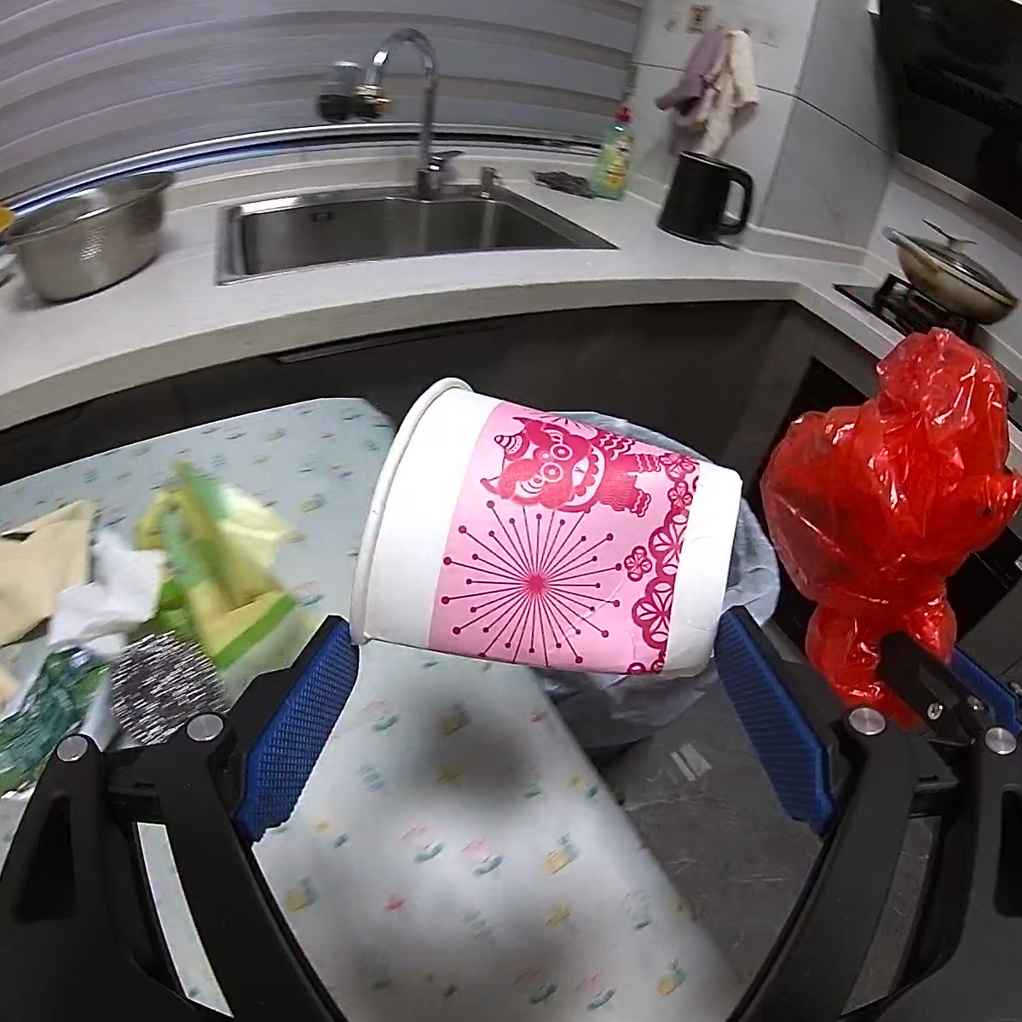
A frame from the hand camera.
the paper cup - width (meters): 0.059
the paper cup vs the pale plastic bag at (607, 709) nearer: paper cup
